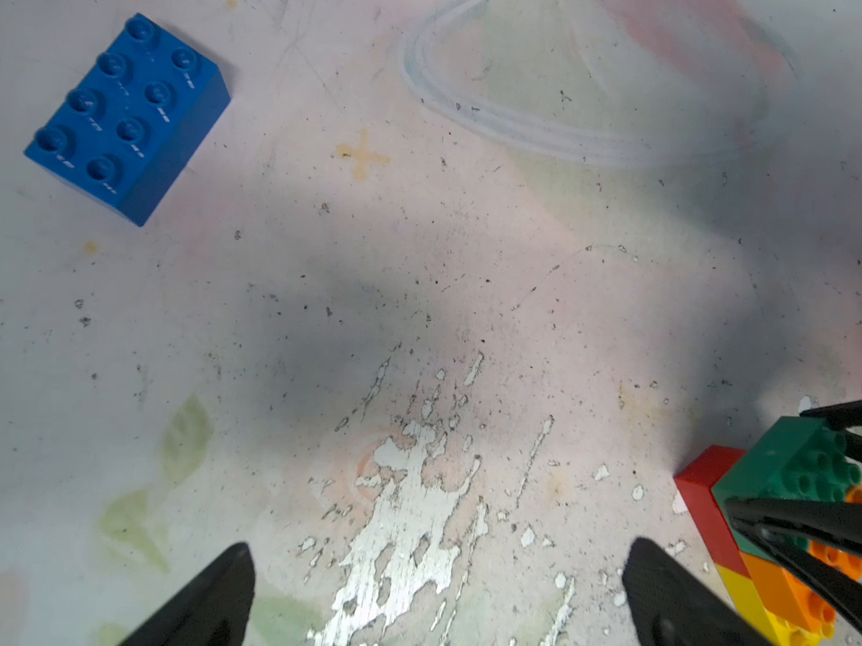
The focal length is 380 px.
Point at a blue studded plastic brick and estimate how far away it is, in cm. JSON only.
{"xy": [123, 134], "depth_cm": 13.7}
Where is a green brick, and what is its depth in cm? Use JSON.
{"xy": [796, 466], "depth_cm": 17.1}
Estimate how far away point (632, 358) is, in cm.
20.2
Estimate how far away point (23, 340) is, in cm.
14.1
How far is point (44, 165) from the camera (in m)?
0.131
